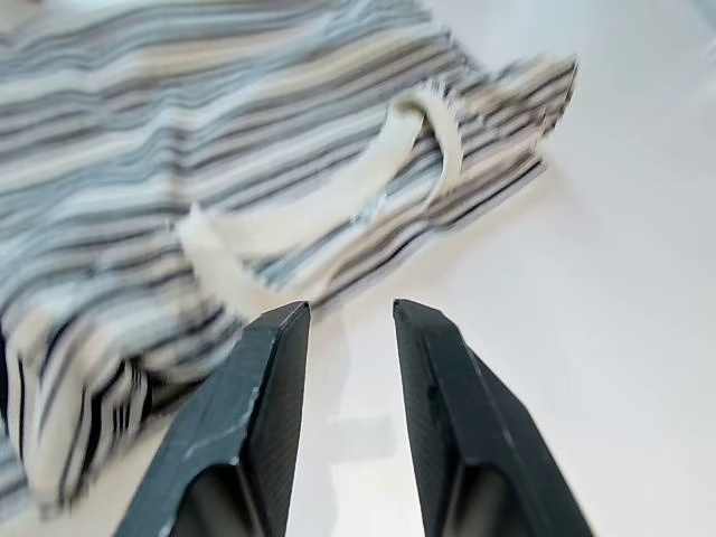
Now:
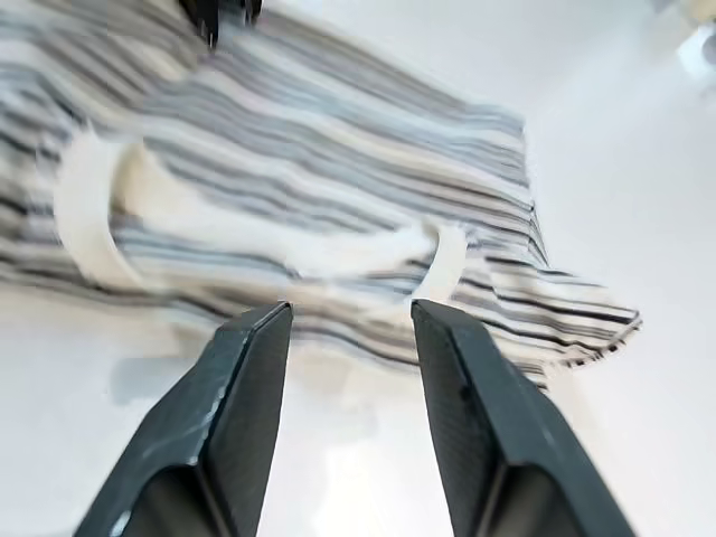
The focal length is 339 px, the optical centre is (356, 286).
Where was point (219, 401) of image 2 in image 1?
on the gripper
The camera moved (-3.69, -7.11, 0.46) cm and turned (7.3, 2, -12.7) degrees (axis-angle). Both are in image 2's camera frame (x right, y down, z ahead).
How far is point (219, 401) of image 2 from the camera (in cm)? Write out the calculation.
Same point in image 1: it moves with the camera, so can't triangulate
Estimated depth ≈ 5.9 cm
